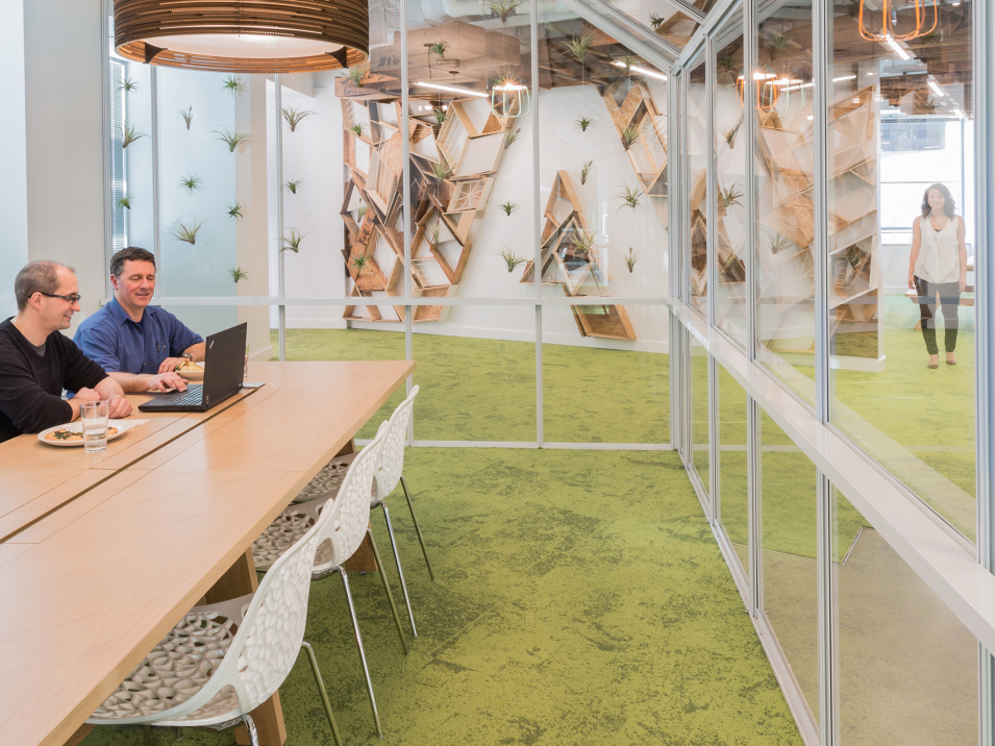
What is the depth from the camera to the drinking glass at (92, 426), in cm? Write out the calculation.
Edge pixels: (94, 400), (99, 452)
Real size across the line of sight ≈ 16.0 cm
Size in the image = √((99 − 94)² + (452 − 400)²) = 52 px
Focal length ≈ 920 px
Depth = focal length × real size ÷ size in the image = 920 × 16.0 ÷ 52 = 283.1 cm
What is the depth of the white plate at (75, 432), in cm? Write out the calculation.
Edge pixels: (37, 436), (147, 422)
Real size across the line of sight ≈ 36.5 cm
Size in the image = √((147 − 37)² + (436 − 422)²) = 111 px
Depth = focal length × real size ÷ size in the image = 920 × 36.5 ÷ 111 = 302.5 cm
